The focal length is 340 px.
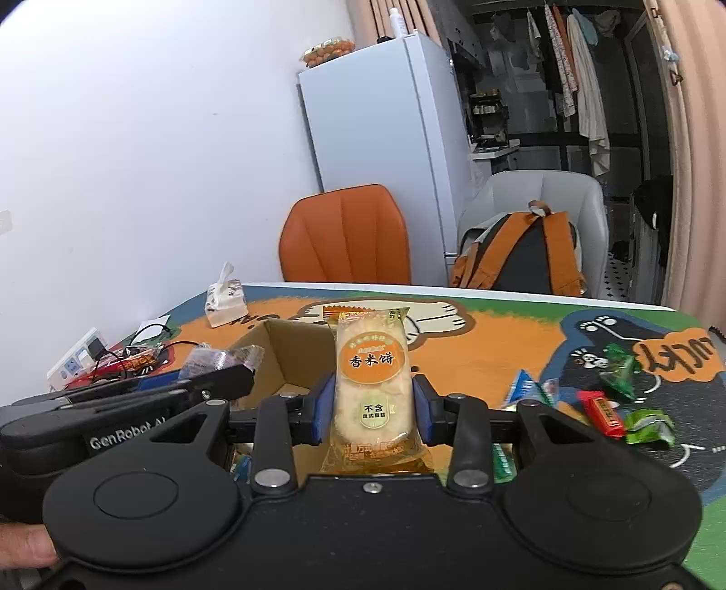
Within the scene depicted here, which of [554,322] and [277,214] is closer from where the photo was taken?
[554,322]

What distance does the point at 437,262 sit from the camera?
1.267 meters

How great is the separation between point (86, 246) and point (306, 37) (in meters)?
1.271

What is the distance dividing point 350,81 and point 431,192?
0.529 metres

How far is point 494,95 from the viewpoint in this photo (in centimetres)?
252.9

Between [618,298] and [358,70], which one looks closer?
[358,70]

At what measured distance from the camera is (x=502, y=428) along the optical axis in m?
0.088

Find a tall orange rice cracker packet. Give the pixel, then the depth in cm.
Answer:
(373, 385), 13.1 cm

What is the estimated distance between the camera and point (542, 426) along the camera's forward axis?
0.075 metres

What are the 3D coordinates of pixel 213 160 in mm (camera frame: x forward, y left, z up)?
(940, 511, 444)

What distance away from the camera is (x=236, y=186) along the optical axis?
1033 millimetres

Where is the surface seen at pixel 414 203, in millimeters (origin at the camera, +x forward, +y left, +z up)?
(1201, -155, 351)

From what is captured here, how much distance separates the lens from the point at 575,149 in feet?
8.270

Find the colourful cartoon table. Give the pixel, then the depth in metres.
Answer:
(490, 359), 0.411 metres

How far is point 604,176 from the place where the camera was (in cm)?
207.1

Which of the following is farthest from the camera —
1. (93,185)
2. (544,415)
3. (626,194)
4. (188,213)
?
(626,194)

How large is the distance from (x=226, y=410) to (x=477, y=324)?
1.471 ft

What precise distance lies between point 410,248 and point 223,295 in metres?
0.792

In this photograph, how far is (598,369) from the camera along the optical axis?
0.335m
